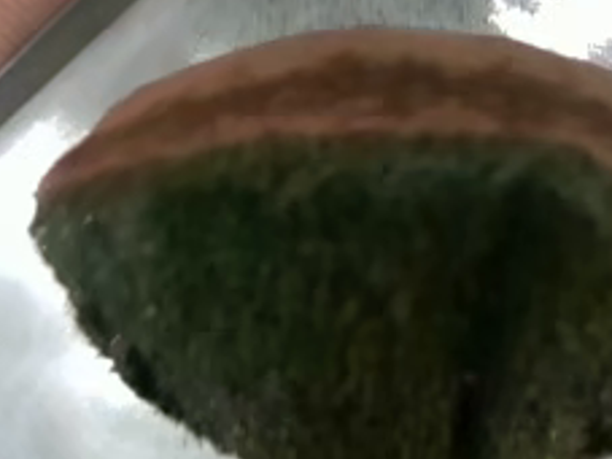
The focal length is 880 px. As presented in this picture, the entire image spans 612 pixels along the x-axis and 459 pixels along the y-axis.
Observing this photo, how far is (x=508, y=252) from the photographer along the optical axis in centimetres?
6.4

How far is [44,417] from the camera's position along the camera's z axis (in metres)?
0.218

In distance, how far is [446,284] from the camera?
64 mm

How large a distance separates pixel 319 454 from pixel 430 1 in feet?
0.378

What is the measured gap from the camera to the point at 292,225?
0.212 feet

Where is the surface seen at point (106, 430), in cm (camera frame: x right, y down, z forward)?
(-4.7, 4.8, 21.8)

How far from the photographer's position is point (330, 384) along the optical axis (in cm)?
6.5

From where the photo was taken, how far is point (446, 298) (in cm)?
6.4

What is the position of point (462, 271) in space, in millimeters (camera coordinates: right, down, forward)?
(12, 3, 64)

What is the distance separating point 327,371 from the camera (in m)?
0.065

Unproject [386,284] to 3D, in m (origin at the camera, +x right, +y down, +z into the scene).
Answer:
(0.006, 0.004, 0.064)

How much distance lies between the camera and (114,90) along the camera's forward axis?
0.175 m

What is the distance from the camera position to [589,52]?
163 millimetres

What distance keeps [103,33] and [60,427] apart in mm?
101
